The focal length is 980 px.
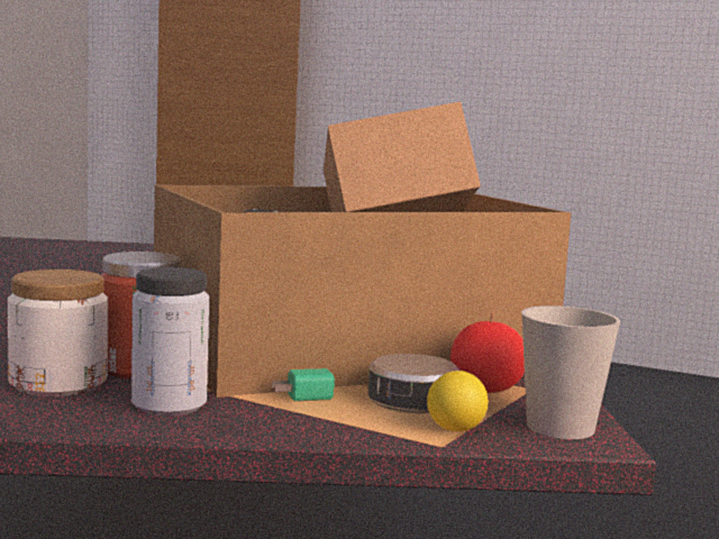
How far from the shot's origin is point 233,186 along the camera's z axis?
3.715ft

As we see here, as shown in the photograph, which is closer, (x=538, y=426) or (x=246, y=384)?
(x=538, y=426)

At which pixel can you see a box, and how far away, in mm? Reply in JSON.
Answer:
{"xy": [401, 162], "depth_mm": 1016}

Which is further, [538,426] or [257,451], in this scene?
[538,426]

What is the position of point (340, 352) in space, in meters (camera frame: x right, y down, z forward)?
(-0.018, 0.080, 0.941)

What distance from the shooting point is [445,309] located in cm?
98.2

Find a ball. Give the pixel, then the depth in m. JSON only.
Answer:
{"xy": [457, 401], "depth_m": 0.808}

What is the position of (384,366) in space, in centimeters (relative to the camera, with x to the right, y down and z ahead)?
(2.3, 8.9, 89.6)

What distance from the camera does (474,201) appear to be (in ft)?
3.91

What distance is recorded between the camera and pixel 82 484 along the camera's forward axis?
7.277 feet

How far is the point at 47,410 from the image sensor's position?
836 mm

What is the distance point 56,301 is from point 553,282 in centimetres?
50.2

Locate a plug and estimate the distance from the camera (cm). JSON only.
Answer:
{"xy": [307, 384], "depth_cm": 88.9}

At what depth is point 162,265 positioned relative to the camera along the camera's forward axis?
3.040 ft

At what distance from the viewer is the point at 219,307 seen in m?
0.88

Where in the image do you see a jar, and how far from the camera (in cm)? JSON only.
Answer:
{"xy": [170, 340], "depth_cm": 82.1}

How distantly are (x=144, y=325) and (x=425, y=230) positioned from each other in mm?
292

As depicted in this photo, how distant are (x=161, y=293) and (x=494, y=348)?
315mm

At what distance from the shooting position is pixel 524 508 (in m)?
2.21

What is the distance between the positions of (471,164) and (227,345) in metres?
0.32
